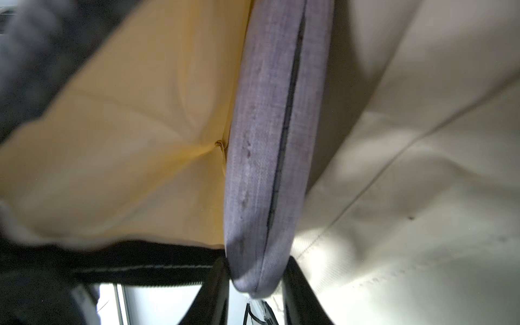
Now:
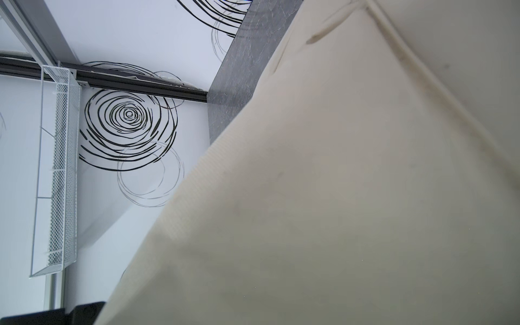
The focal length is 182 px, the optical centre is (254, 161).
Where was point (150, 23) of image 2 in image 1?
out of view
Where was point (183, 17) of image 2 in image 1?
out of view
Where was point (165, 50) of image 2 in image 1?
out of view
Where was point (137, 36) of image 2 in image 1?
out of view
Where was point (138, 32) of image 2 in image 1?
out of view
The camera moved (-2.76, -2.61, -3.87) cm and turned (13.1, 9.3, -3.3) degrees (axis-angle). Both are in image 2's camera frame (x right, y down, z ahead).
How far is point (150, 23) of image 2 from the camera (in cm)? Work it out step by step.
In image 1: out of view, so can't triangulate
Estimated depth ≈ 44.4 cm
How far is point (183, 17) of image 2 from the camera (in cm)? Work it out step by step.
In image 1: out of view, so can't triangulate
Estimated depth ≈ 43.4 cm
